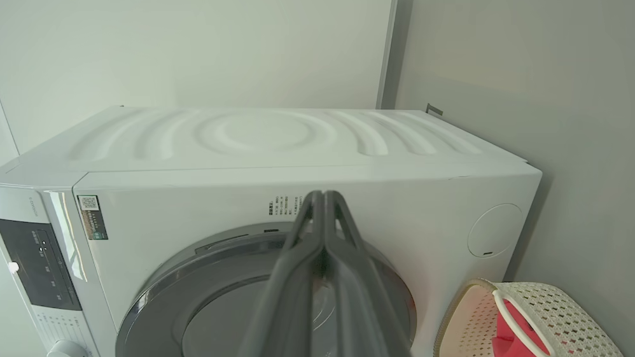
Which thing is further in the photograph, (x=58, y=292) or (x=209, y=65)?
(x=209, y=65)

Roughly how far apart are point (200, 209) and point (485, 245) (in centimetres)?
43.1

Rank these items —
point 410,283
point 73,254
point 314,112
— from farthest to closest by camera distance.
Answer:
point 314,112, point 410,283, point 73,254

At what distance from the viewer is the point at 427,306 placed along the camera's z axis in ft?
1.747

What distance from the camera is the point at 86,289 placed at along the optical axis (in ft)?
1.370

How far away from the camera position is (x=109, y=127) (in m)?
0.579

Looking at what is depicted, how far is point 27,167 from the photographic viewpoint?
407 millimetres

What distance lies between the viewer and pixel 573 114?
508mm

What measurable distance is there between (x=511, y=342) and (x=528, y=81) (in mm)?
453

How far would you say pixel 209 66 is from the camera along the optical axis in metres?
0.893

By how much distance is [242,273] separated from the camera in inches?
16.94

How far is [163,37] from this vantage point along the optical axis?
841 mm

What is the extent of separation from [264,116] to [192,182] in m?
0.329

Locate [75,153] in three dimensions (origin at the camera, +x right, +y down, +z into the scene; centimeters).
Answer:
(-36.5, -3.9, 46.2)

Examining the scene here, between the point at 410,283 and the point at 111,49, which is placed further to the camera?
the point at 111,49

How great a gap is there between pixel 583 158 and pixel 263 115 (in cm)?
58.9

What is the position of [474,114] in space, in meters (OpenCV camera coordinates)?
(0.362, -0.150, 0.736)

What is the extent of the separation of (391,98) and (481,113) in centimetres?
35.6

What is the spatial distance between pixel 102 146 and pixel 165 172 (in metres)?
0.162

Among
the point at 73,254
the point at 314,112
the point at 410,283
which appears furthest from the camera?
the point at 314,112

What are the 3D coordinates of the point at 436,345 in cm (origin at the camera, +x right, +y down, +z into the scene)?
(22.5, 31.5, 57.8)

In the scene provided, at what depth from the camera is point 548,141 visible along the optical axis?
0.549 m
